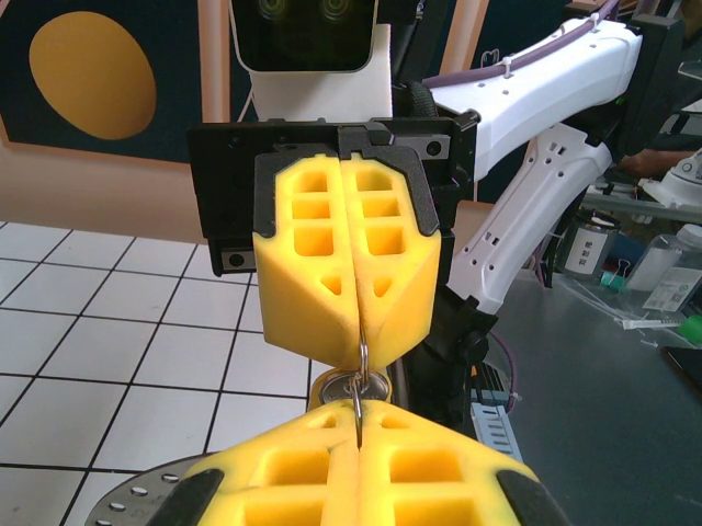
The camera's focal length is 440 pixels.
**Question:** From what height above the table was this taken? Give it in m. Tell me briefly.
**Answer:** The camera is 0.418 meters above the table.

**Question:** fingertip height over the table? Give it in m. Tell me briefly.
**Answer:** To bring its tips level with the table, the hand must descend 0.337 meters.

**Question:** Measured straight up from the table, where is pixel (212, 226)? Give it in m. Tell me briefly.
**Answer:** Relative to the table, the height of pixel (212, 226) is 0.329 meters.

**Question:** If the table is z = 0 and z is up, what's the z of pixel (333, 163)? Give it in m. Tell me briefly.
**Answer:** Relative to the table, the height of pixel (333, 163) is 0.367 meters.

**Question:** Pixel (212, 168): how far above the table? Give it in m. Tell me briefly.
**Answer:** Measured up from the table, pixel (212, 168) is at 0.352 meters.

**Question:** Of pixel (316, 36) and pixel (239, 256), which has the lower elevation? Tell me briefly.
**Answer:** The one that's lower is pixel (239, 256).

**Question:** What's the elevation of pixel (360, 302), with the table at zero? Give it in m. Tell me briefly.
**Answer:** Relative to the table, the height of pixel (360, 302) is 0.354 meters.

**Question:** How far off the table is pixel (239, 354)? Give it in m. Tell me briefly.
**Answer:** Measured up from the table, pixel (239, 354) is at 0.000 meters.

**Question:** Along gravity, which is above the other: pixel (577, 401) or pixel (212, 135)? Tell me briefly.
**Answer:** Of pixel (577, 401) and pixel (212, 135), pixel (212, 135) is higher.

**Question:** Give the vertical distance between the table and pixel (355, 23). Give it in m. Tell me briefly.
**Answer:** Relative to the table, the height of pixel (355, 23) is 0.403 meters.

